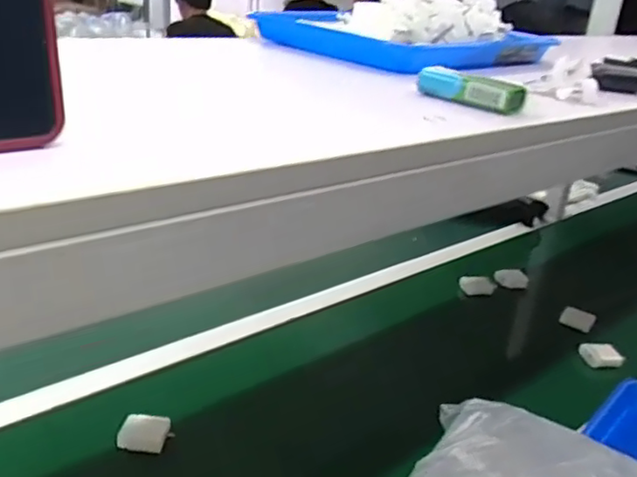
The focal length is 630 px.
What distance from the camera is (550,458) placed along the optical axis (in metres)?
0.462

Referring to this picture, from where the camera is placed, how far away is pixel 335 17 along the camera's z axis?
2.418 ft

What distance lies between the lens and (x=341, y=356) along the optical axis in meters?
0.839

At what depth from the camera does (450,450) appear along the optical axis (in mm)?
510

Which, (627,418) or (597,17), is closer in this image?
(627,418)

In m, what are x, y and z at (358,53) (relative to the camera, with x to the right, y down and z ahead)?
(0.040, -0.186, 0.628)

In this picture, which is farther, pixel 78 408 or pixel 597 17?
pixel 597 17

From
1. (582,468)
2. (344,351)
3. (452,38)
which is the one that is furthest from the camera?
(344,351)

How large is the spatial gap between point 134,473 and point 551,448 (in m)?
0.432

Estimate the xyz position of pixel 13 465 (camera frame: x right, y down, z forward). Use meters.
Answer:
(-0.311, 0.231, 0.648)

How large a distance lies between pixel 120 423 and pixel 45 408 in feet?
0.277

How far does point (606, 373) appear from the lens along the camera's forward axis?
95.2 centimetres

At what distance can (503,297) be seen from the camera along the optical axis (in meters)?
1.089

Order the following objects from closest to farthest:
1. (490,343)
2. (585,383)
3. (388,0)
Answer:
(388,0), (585,383), (490,343)

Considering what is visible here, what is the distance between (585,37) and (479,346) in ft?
2.403

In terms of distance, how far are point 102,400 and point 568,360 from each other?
698 millimetres

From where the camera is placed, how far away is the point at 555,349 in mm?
1013

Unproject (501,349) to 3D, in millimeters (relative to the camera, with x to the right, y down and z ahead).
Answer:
(322, 195, 1100)

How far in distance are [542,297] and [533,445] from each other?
859 mm

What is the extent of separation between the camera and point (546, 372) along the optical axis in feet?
3.393

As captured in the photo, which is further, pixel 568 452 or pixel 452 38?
pixel 452 38

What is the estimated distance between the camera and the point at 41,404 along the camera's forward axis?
2.310 ft

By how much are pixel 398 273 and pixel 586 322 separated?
340 mm
